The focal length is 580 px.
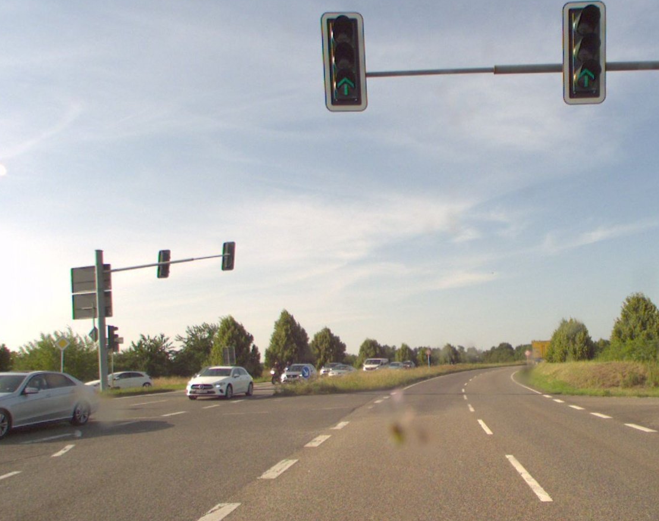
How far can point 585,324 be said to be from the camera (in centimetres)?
5690

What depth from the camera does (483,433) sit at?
37.9ft

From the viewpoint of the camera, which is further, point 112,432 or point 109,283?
point 109,283

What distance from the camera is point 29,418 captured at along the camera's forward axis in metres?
14.0

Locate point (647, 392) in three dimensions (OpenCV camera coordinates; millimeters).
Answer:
(14478, 5725, 23866)

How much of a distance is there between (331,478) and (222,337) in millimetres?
63582

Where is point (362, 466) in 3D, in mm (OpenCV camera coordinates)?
(510, 3002, 8232)

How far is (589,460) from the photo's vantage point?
8.01 metres

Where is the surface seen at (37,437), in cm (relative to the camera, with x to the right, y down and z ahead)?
(-625, 388, 1318)

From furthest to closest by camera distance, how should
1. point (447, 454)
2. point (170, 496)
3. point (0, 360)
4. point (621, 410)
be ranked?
1. point (0, 360)
2. point (621, 410)
3. point (447, 454)
4. point (170, 496)

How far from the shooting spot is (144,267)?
30.8 metres

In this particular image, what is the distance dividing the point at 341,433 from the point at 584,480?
6.50 meters

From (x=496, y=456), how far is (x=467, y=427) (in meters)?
4.02

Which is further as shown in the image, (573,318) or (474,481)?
(573,318)

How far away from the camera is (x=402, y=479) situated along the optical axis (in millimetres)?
7006

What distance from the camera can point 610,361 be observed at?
31.0 m

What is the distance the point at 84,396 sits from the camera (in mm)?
16039

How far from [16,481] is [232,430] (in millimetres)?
5813

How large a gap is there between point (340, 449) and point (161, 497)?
399cm

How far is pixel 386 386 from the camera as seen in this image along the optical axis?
1271 inches

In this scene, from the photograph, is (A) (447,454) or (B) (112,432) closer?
(A) (447,454)

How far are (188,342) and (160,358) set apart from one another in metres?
5.28

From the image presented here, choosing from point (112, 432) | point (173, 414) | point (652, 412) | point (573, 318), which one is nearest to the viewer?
point (112, 432)
